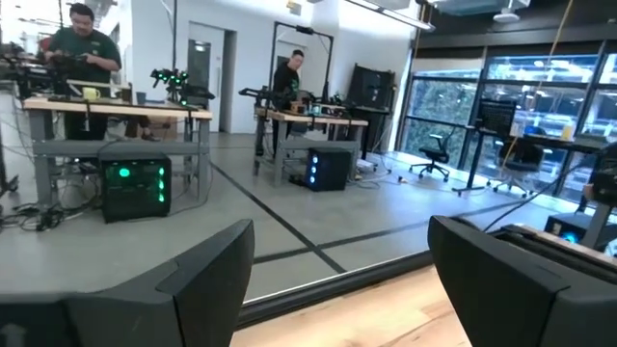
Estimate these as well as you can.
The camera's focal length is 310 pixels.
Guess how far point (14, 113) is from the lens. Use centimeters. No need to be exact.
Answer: 258 centimeters.
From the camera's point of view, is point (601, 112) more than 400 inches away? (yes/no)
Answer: No.
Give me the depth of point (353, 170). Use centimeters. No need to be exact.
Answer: 391 centimeters.
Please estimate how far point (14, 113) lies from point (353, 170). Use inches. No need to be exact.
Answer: 130 inches.
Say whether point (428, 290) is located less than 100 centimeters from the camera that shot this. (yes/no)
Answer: Yes.
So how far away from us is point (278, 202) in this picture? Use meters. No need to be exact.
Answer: 3.15 meters.
